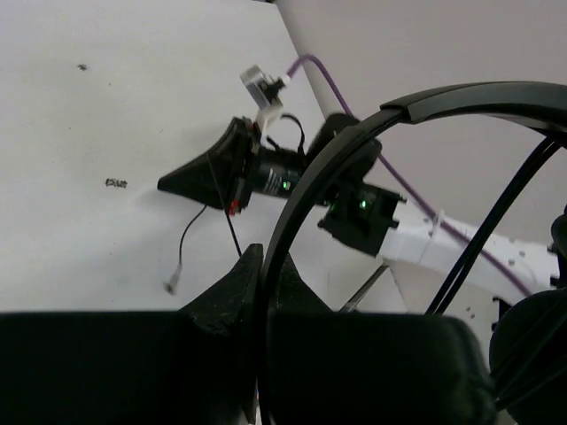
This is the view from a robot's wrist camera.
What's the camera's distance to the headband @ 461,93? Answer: 85 mm from the camera.
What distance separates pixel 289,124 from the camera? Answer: I'd say 766 mm.
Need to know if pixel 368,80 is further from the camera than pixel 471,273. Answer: Yes
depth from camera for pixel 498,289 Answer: Somewhere near 385 mm.
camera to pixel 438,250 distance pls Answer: Its depth is about 406 mm.
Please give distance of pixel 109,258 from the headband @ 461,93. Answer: Just about 453 mm.
